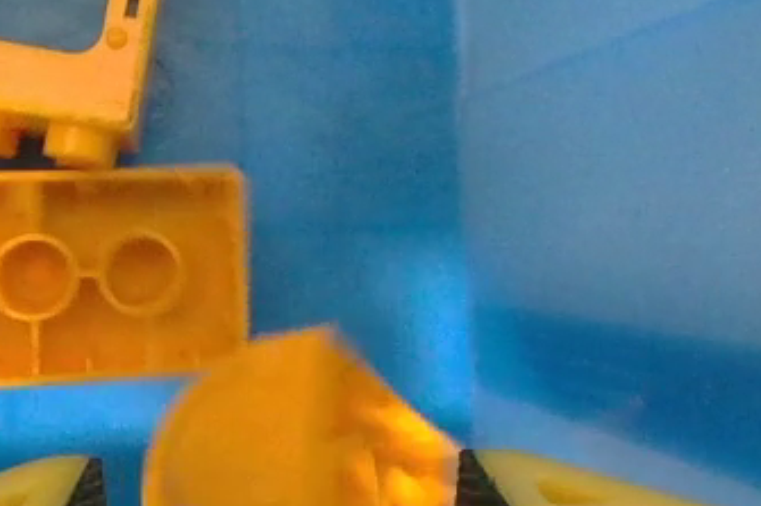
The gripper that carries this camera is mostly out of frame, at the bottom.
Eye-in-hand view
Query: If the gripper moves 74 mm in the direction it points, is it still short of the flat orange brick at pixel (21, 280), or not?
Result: Nope.
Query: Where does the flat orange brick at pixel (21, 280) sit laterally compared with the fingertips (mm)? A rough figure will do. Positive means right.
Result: -39
